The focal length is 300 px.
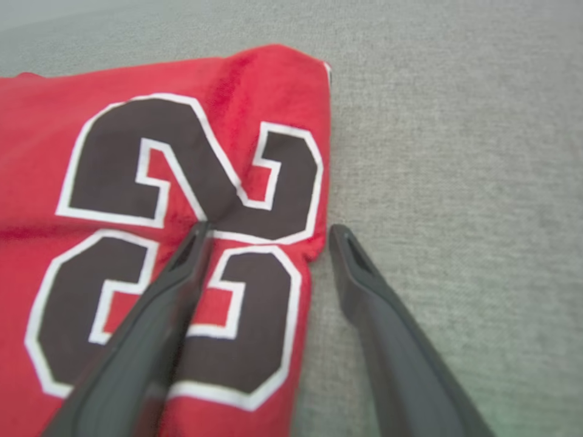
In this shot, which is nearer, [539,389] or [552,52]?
[539,389]

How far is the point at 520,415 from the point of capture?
70 mm

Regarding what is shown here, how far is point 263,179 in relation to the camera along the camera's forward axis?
98mm

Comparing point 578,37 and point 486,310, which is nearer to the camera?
point 486,310

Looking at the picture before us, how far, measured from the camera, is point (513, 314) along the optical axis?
8.1cm

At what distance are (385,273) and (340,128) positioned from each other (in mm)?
64

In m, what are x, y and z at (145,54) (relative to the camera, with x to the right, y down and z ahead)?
(-0.098, -0.110, 0.190)

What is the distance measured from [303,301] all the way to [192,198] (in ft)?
0.153

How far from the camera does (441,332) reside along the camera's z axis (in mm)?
81

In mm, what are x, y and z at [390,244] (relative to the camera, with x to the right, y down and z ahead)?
(31, 8, 95)

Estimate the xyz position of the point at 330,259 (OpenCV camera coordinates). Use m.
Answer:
(0.012, 0.013, 0.095)

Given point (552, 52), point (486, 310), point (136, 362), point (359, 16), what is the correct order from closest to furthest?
point (136, 362), point (486, 310), point (552, 52), point (359, 16)

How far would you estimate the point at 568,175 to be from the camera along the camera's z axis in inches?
3.96

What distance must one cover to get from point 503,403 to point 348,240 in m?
0.054

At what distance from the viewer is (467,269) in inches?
3.48

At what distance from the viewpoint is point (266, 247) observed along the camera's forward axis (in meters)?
0.092

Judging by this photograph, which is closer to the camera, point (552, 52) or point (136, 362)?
point (136, 362)

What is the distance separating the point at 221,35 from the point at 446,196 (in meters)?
0.175

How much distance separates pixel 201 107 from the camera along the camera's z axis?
0.302ft

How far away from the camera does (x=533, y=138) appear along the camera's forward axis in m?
0.110

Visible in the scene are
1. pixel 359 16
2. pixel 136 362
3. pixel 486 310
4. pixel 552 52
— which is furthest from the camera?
pixel 359 16

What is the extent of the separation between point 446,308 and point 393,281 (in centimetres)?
1.5

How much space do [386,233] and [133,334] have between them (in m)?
0.076
